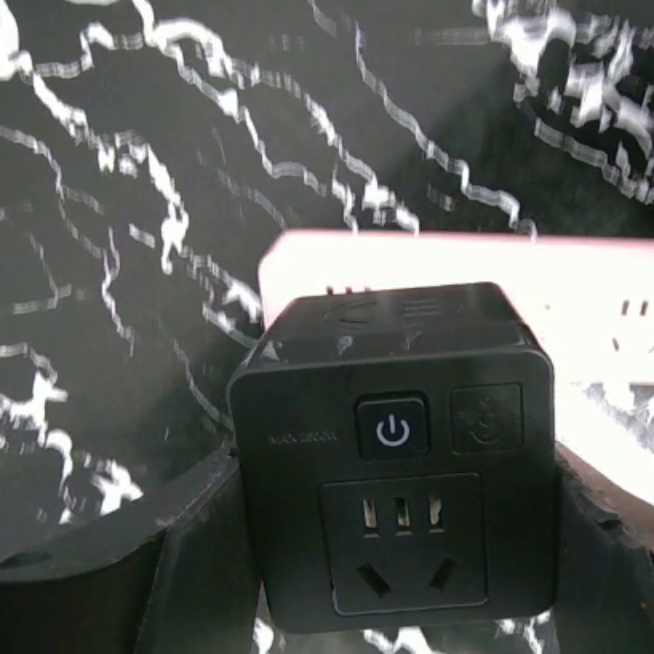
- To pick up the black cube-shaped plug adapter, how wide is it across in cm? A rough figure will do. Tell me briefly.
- The real-world width of the black cube-shaped plug adapter is close to 6 cm.
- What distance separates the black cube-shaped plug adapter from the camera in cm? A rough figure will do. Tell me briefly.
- The distance between the lens and the black cube-shaped plug adapter is 11 cm.
